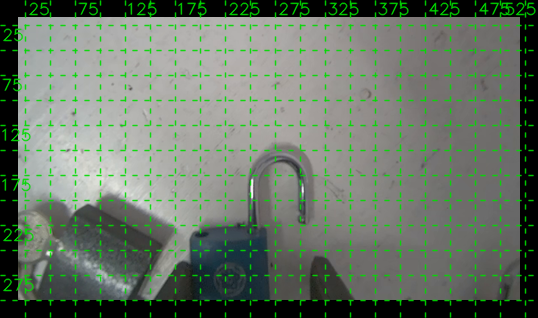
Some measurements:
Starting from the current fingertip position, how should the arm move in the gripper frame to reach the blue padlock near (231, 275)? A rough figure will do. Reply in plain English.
The three-part move needed to put the fingertips on the blue padlock near (231, 275) is 0cm to the left, 1cm up and 0cm back.
